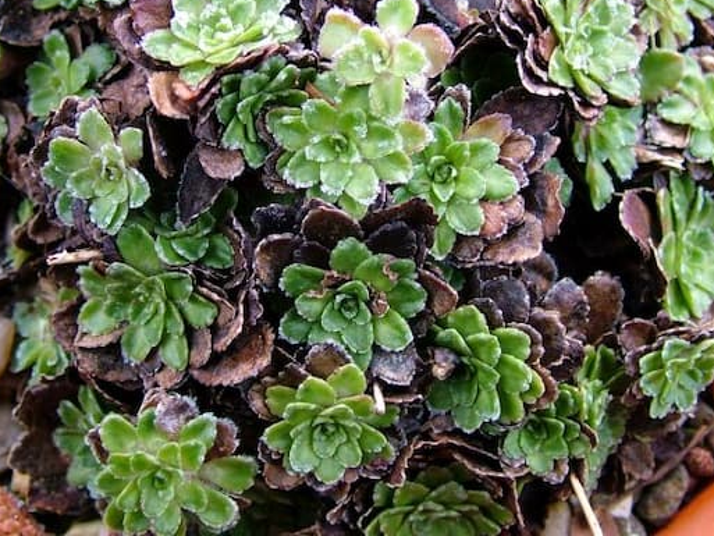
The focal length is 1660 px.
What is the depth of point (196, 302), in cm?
25.3
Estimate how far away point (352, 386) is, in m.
0.244
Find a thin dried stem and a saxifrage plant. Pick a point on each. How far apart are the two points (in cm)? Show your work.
Thin dried stem: at (74, 256), depth ≈ 25.5 cm
Saxifrage plant: at (344, 145), depth ≈ 24.5 cm
Gap across the image ≈ 4.5 cm
Depth gap = 25.5 − 24.5 = 1.0 cm
Straight-line distance = √(gap across the image² + depth gap²) = √(4.5² + 1.0²) = 4.6 cm
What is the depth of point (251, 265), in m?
0.253
